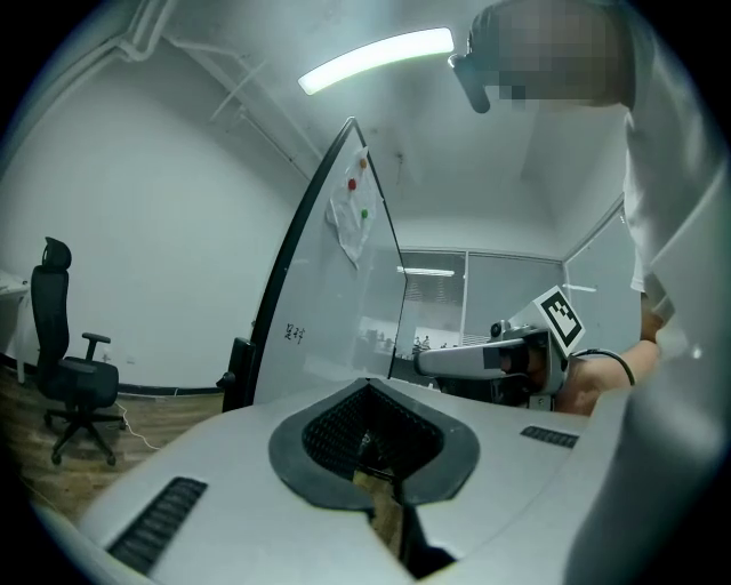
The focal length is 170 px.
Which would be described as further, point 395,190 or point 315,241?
point 395,190

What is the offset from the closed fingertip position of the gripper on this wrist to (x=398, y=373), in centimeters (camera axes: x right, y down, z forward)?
(36.9, 85.2, 172.2)

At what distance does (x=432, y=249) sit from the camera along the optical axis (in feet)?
6.799

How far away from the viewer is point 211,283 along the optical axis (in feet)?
4.851

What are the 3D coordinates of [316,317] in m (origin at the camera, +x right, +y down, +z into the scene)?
(-0.098, 0.049, 0.343)

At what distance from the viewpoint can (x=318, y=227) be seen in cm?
30.9

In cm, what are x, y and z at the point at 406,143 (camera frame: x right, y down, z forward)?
(55.7, -203.2, 186.1)

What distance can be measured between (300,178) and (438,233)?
2.350m

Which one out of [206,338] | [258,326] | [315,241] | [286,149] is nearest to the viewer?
[258,326]

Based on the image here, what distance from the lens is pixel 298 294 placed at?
0.287 metres

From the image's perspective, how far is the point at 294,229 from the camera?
255 mm

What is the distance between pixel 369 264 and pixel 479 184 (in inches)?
108.52

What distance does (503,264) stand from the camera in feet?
5.547

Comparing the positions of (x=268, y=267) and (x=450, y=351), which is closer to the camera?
(x=450, y=351)

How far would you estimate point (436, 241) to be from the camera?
208.1 centimetres

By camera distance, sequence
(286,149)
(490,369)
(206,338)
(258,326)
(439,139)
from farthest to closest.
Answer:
(286,149) → (439,139) → (206,338) → (258,326) → (490,369)

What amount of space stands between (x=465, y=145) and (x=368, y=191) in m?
2.382

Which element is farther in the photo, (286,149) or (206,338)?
(286,149)

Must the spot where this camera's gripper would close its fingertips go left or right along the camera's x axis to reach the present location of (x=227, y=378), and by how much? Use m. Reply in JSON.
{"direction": "left", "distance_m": 0.186}

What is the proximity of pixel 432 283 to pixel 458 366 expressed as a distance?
198.6 cm

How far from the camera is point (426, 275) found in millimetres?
2029

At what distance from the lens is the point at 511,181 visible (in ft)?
6.067

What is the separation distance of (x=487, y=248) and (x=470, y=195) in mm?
916

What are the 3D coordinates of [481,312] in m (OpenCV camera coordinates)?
(1.268, 0.208, 1.661)

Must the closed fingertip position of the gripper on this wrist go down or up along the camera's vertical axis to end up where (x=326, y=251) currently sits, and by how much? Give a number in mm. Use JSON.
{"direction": "up", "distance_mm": 139}

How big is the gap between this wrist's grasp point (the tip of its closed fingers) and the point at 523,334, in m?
0.159

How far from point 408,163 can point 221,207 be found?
2530mm
